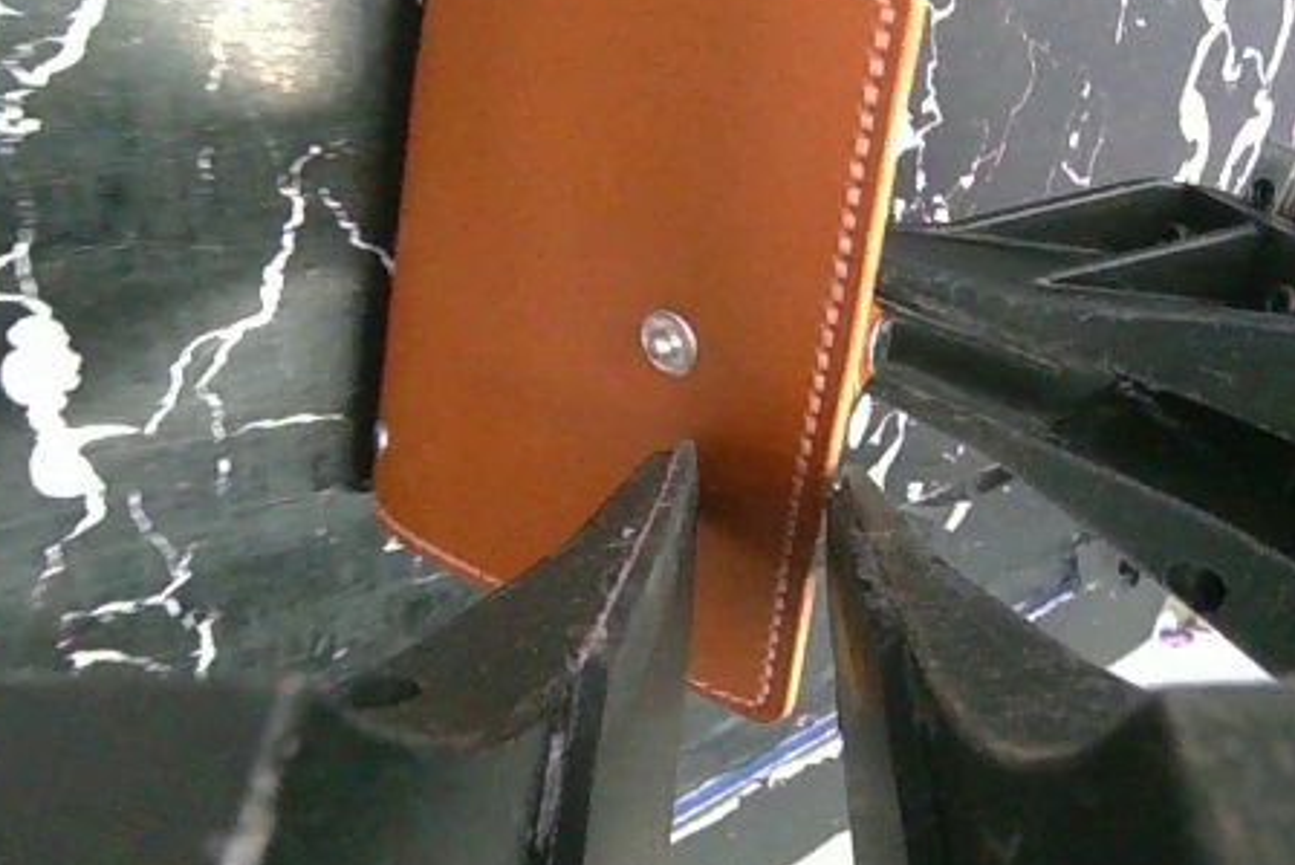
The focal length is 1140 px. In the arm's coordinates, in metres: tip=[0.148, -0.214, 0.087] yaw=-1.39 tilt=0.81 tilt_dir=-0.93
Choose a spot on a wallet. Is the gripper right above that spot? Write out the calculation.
Wallet: at (660, 99)
Where the gripper would land: (757, 476)
Offset right in the image ≈ 0.005 m, ignoring height (the point only appears left of the landing spot because of the viewpoint)
Offset up in the image ≈ 0.044 m
Image right, in the arm's axes = (cos(yaw), sin(yaw)) = (cos(-1.39), sin(-1.39)) = (0.180, -0.984)
Image up, in the arm's axes = (-sin(yaw), cos(yaw)) = (0.984, 0.180)
Move = offset right × image right + offset up × image up = 0.005 × (0.180, -0.984) + 0.044 × (0.984, 0.180) = (0.044, 0.003) m
Goal = tip + move = (0.148, -0.214) + (0.044, 0.003) = (0.192, -0.211) m
Length of the move = √(0.044² + 0.003²) = 0.044 m
Lined up (within 0.02 m)? 0.044 ≥ 0.02, so no
